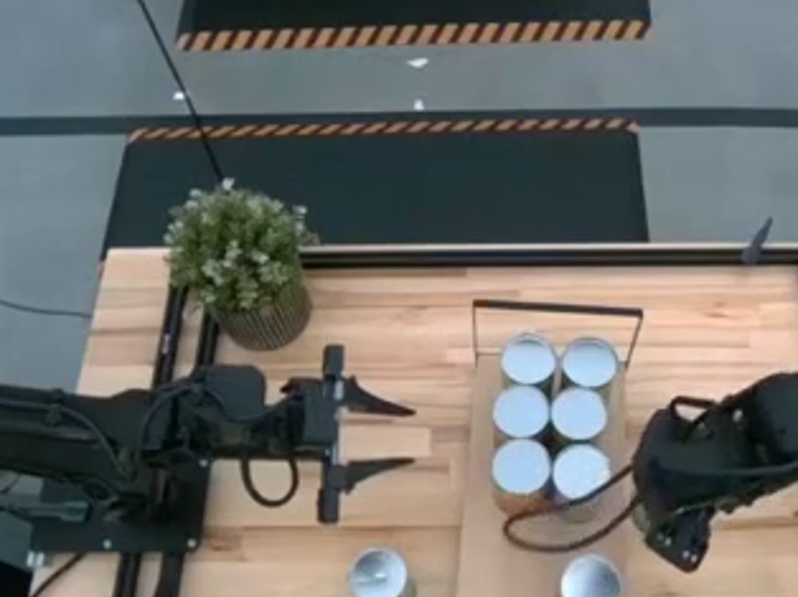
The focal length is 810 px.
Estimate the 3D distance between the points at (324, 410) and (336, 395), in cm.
8.3
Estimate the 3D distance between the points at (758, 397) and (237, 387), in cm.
45.3
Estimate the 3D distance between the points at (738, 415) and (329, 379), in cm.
41.7
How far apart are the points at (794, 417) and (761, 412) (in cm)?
2.5
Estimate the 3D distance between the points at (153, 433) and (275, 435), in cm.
11.3
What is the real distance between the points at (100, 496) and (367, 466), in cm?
31.6
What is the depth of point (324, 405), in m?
0.768
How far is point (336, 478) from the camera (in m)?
0.811
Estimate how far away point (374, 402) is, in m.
0.846
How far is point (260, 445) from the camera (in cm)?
80.2
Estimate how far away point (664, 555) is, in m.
0.751
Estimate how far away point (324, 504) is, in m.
0.793
